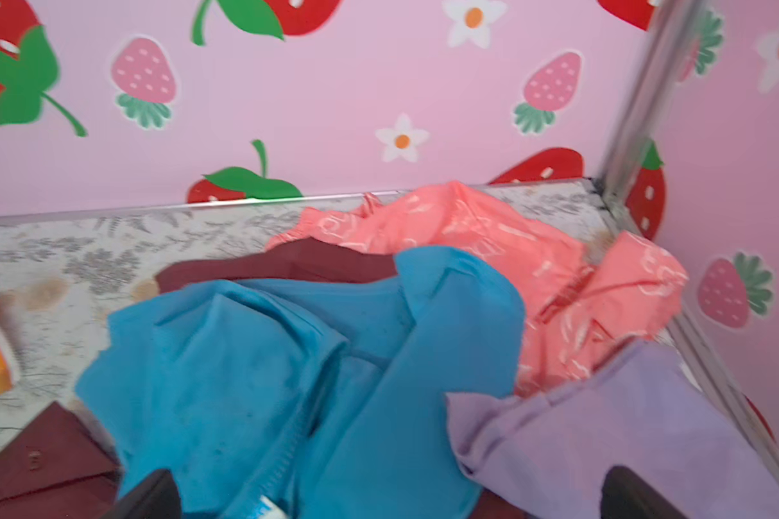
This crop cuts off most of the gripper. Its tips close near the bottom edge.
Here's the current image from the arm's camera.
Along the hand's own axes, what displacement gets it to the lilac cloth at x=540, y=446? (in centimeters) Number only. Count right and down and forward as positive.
8.7, 11.5, 10.8

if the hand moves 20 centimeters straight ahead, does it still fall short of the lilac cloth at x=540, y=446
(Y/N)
N

